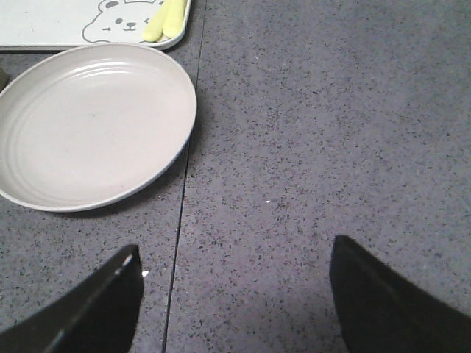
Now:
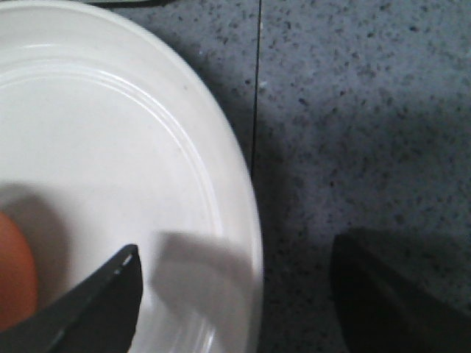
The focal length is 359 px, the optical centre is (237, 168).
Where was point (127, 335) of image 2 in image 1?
on the gripper
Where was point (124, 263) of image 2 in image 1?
on the gripper
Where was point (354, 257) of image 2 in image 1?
on the gripper
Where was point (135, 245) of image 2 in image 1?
on the gripper
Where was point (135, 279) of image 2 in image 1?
on the gripper
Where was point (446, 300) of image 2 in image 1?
on the gripper
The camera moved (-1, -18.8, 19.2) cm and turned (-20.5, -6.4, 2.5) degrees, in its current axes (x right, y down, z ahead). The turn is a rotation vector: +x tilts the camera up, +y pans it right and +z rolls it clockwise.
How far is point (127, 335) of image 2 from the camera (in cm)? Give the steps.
Match in image 1: it moves with the camera, so can't triangulate
Depth by eye ≈ 10.0 cm
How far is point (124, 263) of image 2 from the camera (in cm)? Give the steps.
Match in image 1: it moves with the camera, so can't triangulate
Depth by eye ≈ 9.8 cm
